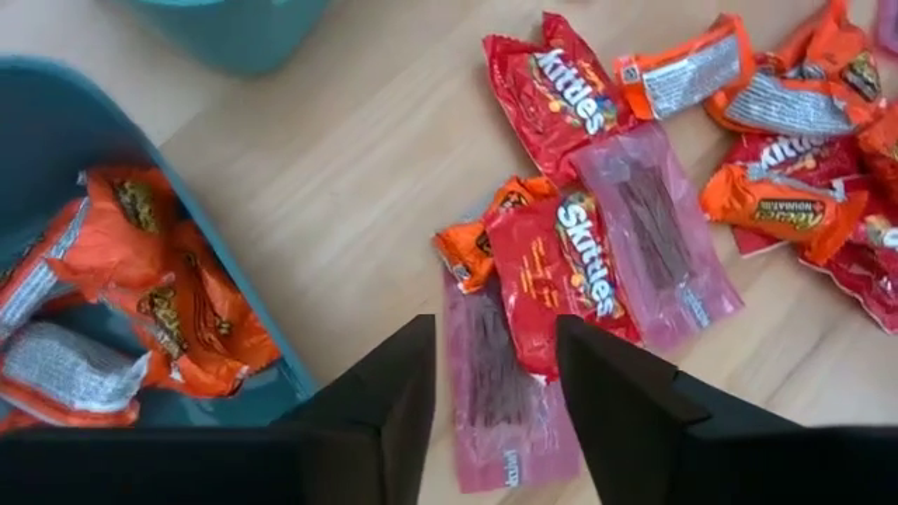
[request] Is more or less of the dark teal bowl @ (56, 167) found on the photo's right half than on its left half?
[reply] less
[request] Going by the picture, should the dark teal bowl @ (56, 167) be shifted right or left to make it more off-centre?
[reply] left
